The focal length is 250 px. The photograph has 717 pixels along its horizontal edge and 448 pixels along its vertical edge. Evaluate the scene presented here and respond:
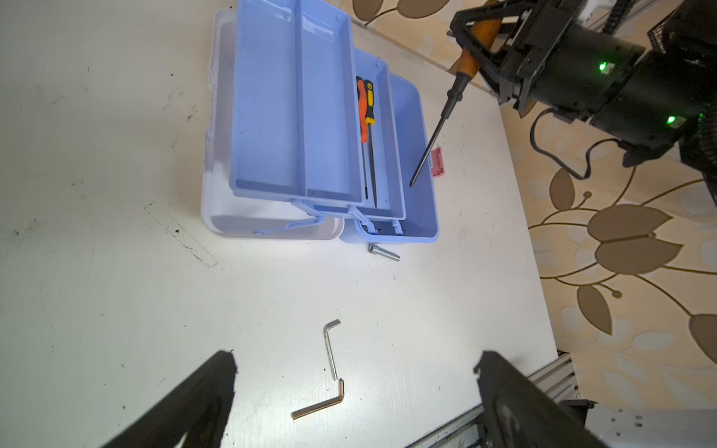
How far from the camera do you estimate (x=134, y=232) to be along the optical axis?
0.843 ft

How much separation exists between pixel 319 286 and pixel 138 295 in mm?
192

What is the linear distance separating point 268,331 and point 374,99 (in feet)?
1.09

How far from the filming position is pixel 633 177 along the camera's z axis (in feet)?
1.87

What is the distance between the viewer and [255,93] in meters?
0.24

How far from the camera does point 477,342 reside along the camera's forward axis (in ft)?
1.58

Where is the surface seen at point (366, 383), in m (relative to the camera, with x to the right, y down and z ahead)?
(0.013, 0.209, 0.348)

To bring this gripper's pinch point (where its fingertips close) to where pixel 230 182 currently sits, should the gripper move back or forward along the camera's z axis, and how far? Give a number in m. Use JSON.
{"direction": "forward", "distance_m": 0.105}

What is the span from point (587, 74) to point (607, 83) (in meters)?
0.02

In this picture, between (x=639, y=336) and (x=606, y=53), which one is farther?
(x=639, y=336)

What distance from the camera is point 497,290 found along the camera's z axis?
1.819 feet

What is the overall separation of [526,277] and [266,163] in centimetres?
66.9

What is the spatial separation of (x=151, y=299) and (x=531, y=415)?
0.32 meters

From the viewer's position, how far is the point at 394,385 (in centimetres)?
37.0

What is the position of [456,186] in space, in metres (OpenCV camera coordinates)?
(0.221, -0.077, 0.561)

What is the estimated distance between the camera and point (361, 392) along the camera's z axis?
1.119 feet

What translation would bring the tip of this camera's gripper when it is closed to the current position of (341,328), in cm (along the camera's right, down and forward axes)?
(-2.2, 8.6, 25.3)

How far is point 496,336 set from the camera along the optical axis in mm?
516

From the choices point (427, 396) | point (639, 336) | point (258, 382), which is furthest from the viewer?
point (639, 336)

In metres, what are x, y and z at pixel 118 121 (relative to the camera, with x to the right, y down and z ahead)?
(-0.261, -0.103, 0.271)

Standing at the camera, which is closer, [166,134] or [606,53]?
[606,53]

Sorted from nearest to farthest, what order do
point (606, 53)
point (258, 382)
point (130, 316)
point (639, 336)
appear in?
point (606, 53)
point (130, 316)
point (258, 382)
point (639, 336)

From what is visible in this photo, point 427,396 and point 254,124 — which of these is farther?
point 427,396

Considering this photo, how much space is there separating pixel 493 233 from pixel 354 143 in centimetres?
47.1

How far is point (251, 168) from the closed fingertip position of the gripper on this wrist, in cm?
18.7

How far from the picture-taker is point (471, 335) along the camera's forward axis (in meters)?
0.48

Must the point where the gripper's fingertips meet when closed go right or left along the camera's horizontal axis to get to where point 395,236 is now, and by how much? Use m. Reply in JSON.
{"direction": "right", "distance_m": 0.053}
